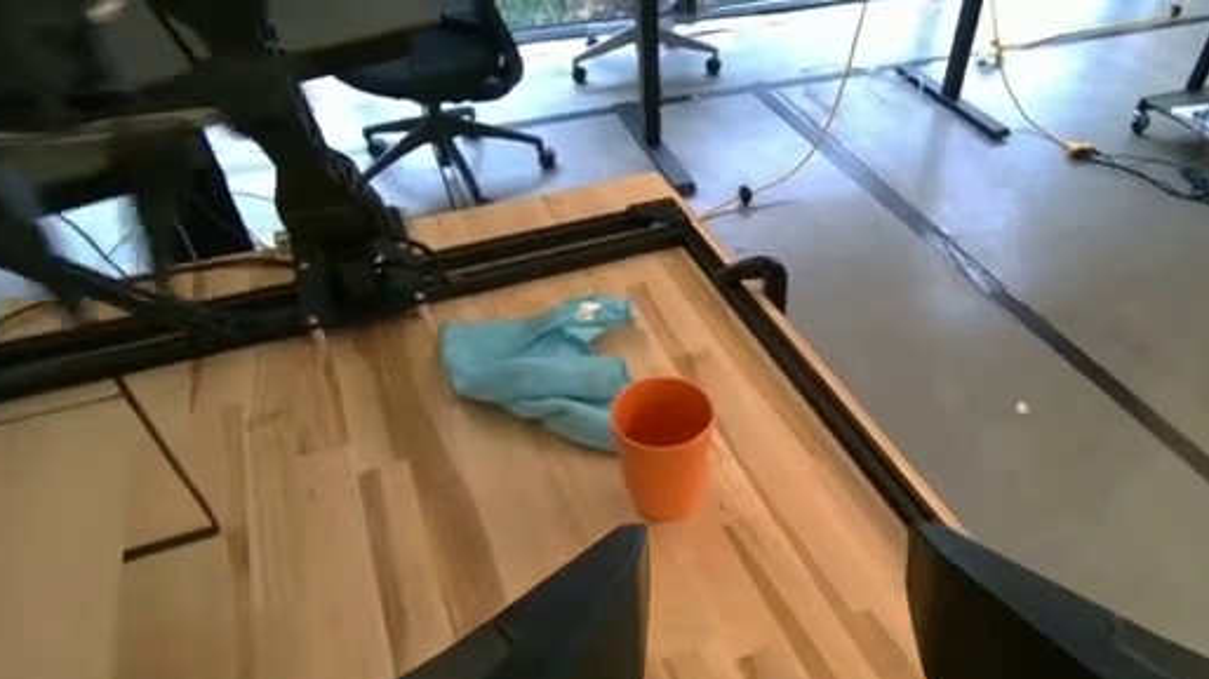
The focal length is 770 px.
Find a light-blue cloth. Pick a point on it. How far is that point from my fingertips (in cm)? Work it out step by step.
Where the fingertips would meet: at (787, 554), depth ~ 10.9 cm
Light-blue cloth: at (546, 365), depth ~ 70.0 cm
Forward = object depth - fingertip depth = 70.0 - 10.9 = 59.1 cm
Right of the fingertips ~ -16.3 cm
Down from the fingertips ~ -7.2 cm
Distance = sqrt(forward**2 + right**2 + down**2) = sqrt(59.1**2 + (-16.3)**2 + (-7.2)**2) = 61.7 cm
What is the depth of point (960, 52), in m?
3.370
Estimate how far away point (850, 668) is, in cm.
55.2
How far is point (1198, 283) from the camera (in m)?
2.468
